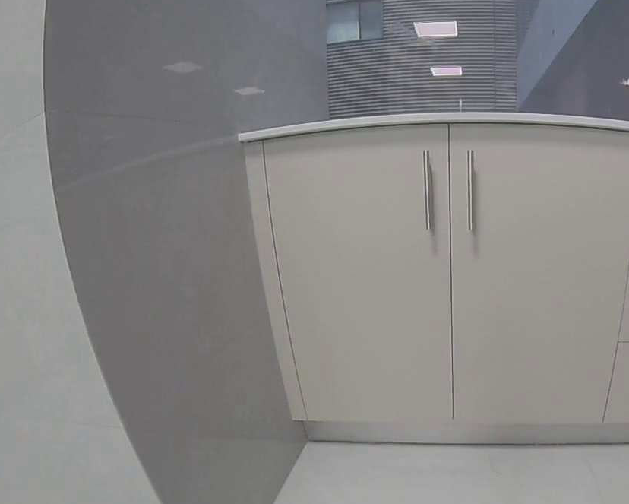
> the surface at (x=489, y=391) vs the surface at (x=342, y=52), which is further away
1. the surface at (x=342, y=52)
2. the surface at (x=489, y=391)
1. the surface at (x=342, y=52)
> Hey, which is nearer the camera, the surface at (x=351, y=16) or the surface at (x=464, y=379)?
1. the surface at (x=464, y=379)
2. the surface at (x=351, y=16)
1. the surface at (x=464, y=379)
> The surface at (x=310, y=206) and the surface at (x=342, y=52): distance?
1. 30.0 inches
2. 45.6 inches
1. 30.0 inches
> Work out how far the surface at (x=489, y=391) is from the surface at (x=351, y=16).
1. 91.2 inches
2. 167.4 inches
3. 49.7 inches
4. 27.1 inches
3. 49.7 inches
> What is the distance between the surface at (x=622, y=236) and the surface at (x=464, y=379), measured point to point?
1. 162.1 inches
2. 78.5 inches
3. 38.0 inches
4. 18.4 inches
4. 18.4 inches
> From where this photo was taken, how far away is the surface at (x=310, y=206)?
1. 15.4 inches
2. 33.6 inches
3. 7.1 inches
2. 33.6 inches
